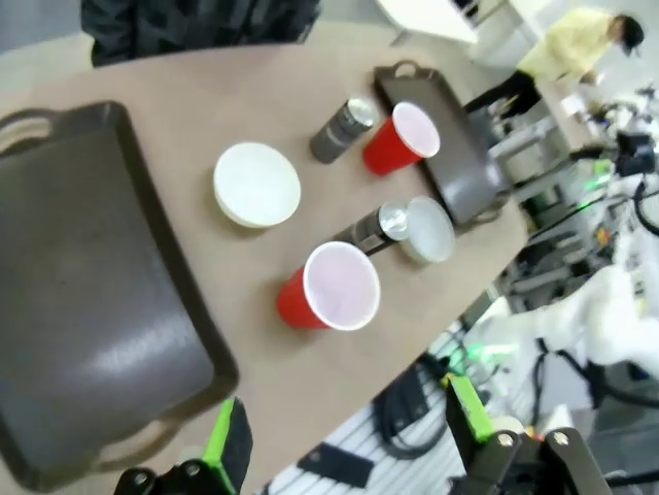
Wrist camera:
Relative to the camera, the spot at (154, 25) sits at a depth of 0.49m.
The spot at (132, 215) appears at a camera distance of 0.39m.
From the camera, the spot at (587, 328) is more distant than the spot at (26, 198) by 0.29m.
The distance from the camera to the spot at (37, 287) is 0.31m.
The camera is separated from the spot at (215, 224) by 0.44m.
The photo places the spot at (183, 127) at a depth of 0.45m.
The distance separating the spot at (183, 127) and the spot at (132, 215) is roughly 0.14m.
